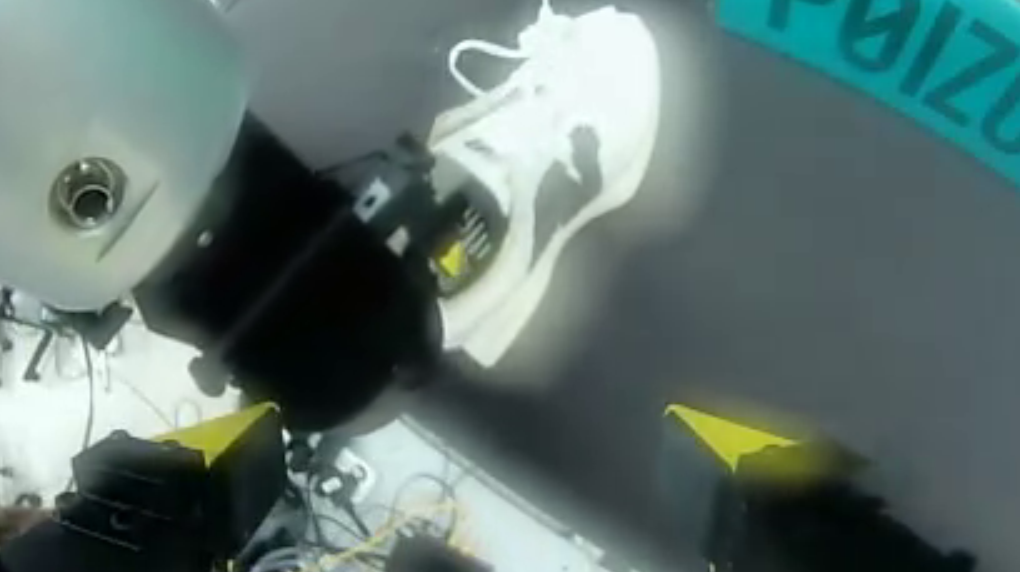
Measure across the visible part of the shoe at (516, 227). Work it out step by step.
True size ~ 23.4 cm
Opposite edges: (477, 360), (579, 15)
Apparent size = sqrt((579 - 477)**2 + (360 - 15)**2) = 360 px
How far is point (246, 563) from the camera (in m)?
0.867
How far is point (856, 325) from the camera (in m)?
0.288
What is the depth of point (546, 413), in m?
0.338
